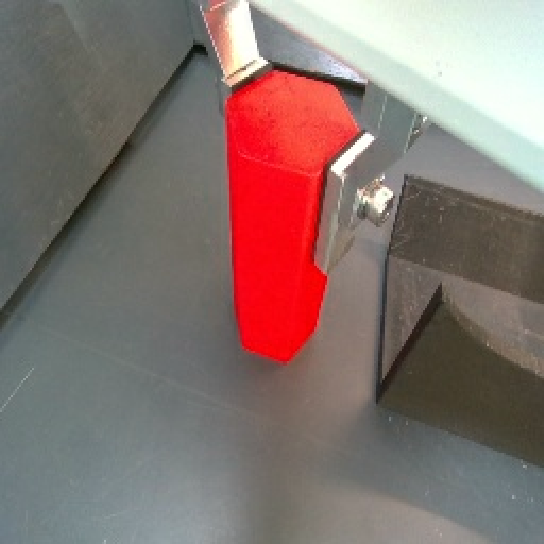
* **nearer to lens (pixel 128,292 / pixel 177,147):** pixel 128,292
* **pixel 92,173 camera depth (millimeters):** 234
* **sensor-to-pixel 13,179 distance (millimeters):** 195
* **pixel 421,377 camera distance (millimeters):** 150
